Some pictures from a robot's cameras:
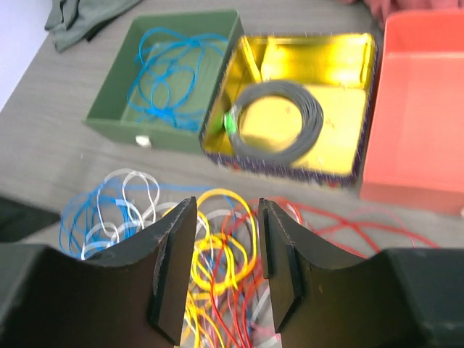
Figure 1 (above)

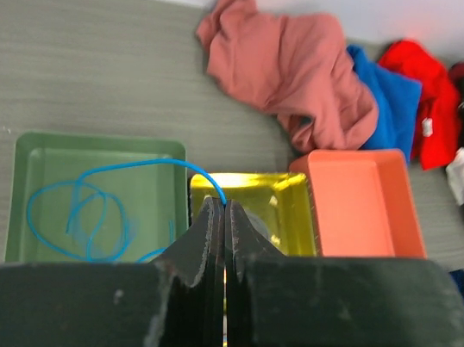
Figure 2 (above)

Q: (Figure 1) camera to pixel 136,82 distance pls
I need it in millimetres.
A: 464 mm
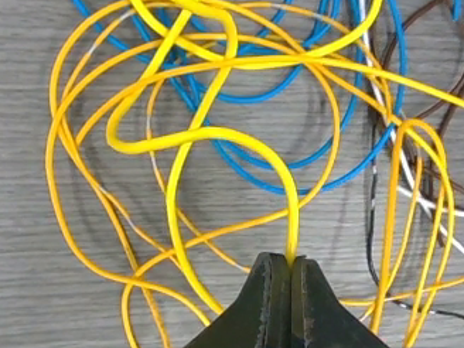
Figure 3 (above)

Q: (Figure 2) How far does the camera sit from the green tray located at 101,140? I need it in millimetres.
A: 389 mm
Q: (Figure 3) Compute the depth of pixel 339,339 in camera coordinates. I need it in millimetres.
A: 86 mm
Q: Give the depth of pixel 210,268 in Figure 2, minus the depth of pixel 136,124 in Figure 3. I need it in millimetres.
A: -110 mm
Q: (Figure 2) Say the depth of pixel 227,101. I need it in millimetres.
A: 512 mm
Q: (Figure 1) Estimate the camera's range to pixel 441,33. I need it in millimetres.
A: 305 mm
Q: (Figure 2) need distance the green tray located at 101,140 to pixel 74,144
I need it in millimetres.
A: 33 mm
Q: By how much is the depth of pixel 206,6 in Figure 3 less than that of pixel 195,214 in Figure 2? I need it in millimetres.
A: 284 mm
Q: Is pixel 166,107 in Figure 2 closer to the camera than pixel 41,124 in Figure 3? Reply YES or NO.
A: NO
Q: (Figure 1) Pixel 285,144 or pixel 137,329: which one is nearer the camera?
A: pixel 137,329
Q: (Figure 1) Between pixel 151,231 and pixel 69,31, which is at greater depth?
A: pixel 69,31
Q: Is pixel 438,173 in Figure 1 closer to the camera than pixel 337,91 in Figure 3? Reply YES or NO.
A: NO
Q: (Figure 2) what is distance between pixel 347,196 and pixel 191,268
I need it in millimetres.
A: 513 mm
